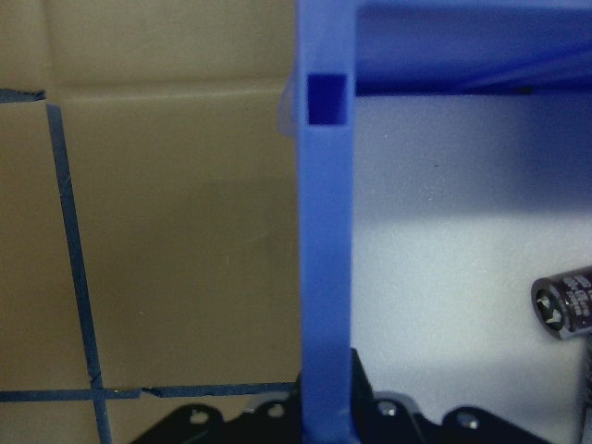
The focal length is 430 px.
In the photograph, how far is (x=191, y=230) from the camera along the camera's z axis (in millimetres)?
316

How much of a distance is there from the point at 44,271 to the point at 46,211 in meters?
0.05

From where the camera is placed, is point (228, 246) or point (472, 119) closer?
point (472, 119)

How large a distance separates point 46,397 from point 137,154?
0.21m

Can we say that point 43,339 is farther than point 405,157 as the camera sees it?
Yes

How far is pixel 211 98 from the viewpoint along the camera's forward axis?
0.976 feet

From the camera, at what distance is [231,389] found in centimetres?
34.2

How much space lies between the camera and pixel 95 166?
1.010 feet

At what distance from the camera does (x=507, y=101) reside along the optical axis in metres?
0.26

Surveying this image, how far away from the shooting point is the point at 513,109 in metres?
0.26

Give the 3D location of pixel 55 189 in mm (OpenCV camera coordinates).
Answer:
(-178, -23, 311)

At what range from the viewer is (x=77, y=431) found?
351 mm

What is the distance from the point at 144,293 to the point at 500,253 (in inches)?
10.09

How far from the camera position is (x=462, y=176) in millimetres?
268

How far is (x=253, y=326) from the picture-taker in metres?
0.33

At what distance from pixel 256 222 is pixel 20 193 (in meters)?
0.17

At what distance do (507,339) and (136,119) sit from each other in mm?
299

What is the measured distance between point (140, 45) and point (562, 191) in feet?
0.97

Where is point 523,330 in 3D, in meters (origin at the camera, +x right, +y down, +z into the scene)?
(0.152, 0.074, 0.291)

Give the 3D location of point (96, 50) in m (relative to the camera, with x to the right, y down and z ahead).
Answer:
(-0.139, -0.117, 0.292)
